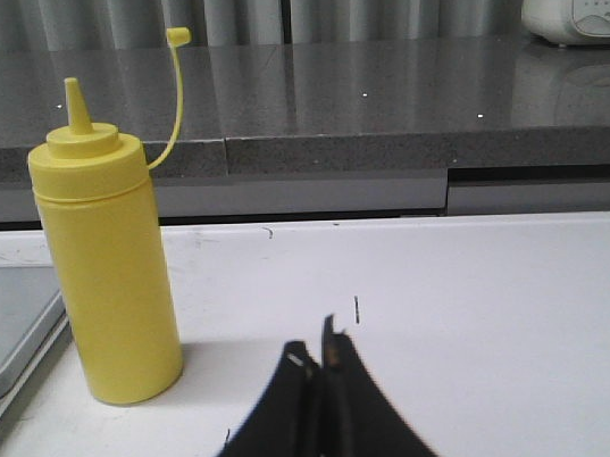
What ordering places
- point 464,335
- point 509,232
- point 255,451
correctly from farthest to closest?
point 509,232 → point 464,335 → point 255,451

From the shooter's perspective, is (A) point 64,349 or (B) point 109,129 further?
(A) point 64,349

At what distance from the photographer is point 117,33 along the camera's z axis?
44.05 inches

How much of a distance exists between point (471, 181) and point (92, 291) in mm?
407

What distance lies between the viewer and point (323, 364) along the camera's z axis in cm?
10.1

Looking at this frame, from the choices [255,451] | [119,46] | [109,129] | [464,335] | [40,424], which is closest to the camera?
[255,451]

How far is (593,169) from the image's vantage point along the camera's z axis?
583 millimetres

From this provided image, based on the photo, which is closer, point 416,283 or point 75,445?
point 75,445

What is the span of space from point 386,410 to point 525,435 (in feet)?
0.935

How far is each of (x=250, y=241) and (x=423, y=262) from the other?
173 mm

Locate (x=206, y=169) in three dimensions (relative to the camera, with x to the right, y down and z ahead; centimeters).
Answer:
(-10.2, -6.0, 57.6)

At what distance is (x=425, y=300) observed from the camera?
1.499 ft

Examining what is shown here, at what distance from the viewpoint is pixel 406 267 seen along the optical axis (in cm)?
50.6

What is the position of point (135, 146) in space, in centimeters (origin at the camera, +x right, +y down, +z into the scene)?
(-9.6, -4.7, 32.0)

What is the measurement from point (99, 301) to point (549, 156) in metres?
0.444

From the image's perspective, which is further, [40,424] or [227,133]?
[227,133]

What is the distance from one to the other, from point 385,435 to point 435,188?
532 millimetres

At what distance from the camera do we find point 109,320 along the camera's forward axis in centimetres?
33.5

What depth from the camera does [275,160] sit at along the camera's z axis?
0.571 metres

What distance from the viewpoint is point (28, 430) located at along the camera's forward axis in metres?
0.351

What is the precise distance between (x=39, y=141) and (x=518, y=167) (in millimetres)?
496

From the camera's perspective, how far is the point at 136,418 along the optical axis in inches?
13.98

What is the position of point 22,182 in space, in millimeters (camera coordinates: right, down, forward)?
(-293, -48, 586)
